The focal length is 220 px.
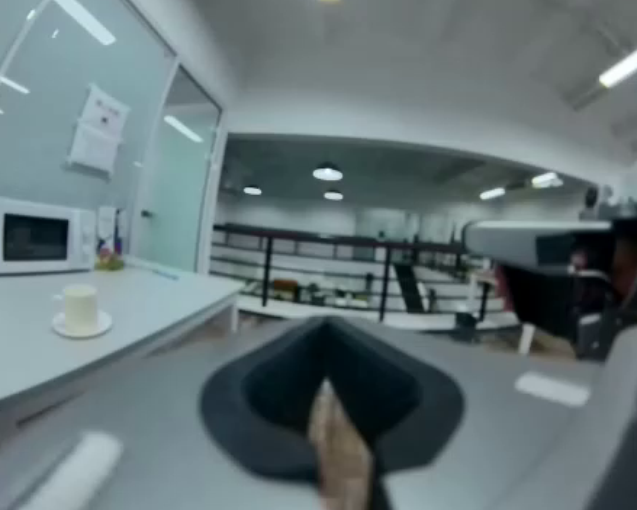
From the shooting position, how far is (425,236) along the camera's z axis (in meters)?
5.714

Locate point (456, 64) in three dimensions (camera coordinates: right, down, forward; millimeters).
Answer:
(1797, -2342, 1838)

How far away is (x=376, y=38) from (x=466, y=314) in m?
3.434

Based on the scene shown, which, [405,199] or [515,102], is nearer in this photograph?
[515,102]

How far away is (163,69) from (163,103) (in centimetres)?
28.0

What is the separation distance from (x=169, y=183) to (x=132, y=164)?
984mm

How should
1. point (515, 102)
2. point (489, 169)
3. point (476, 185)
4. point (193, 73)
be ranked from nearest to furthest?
point (193, 73) < point (515, 102) < point (489, 169) < point (476, 185)

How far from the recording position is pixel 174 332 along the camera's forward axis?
1.801 feet

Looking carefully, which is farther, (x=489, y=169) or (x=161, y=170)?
(x=489, y=169)

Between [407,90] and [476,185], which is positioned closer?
[407,90]

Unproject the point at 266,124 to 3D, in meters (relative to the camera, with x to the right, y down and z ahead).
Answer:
(-0.605, -1.450, 2.141)

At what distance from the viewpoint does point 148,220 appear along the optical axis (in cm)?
211.9

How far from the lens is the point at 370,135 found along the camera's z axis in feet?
6.649

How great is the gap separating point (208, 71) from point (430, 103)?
2440 mm

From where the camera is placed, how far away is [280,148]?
510.5 cm

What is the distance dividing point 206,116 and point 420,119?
7.838 feet

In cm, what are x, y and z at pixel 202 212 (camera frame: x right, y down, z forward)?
(-123.0, -40.9, 213.3)

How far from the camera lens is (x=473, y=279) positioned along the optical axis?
193.8cm

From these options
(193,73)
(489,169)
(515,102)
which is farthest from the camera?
(489,169)

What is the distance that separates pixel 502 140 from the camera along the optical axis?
1.888 metres

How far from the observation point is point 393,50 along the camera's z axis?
189.4cm

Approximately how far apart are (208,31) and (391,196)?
546.2cm

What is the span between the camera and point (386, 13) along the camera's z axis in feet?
5.125
